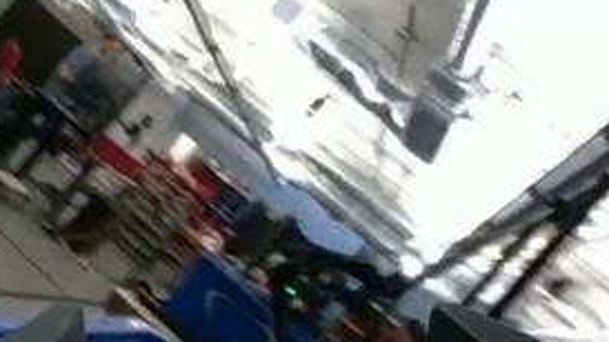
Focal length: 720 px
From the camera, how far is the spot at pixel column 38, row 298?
4.40 meters

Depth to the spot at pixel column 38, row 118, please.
6.12 meters

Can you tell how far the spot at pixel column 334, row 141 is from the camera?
5.89 meters

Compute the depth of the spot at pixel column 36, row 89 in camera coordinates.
6.15 meters

